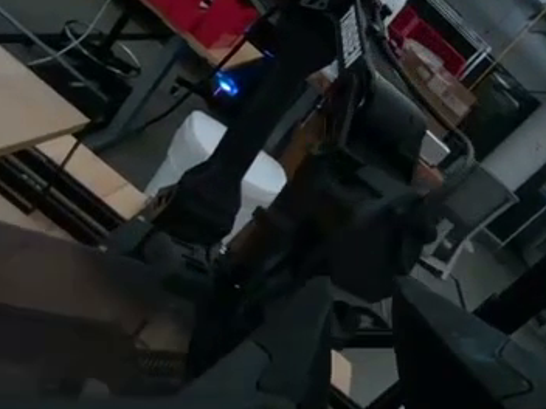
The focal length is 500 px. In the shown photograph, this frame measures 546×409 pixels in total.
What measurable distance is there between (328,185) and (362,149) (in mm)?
39

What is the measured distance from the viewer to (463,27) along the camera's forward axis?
4.074 meters

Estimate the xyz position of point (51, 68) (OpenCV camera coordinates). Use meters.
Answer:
(-1.031, -0.637, 2.476)

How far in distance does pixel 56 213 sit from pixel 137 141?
2.176 m

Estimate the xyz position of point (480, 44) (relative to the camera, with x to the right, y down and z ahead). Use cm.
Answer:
(182.5, -141.5, 428.6)

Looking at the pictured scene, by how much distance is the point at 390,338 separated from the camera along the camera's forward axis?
609mm

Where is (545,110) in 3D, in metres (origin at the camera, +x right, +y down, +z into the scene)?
(2.443, -0.844, 4.297)

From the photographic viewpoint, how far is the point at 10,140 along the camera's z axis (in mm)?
464

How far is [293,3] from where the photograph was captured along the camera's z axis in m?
0.551

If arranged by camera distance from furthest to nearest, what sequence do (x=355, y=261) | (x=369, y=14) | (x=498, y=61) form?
(x=498, y=61) > (x=369, y=14) > (x=355, y=261)

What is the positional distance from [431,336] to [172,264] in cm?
28.8

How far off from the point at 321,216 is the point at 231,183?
30.0cm

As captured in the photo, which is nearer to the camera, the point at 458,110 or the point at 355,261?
the point at 355,261

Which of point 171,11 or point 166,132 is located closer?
point 171,11

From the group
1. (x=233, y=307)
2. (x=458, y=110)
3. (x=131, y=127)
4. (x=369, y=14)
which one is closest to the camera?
(x=233, y=307)

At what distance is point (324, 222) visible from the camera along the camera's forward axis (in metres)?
0.329

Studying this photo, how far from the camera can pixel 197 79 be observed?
3.667 meters

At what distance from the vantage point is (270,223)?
377mm

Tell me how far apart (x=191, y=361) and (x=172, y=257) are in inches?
4.76

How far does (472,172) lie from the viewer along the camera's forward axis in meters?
2.742

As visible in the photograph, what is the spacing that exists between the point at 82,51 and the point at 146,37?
922mm

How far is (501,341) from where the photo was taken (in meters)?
0.071

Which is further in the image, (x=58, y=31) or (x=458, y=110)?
(x=58, y=31)
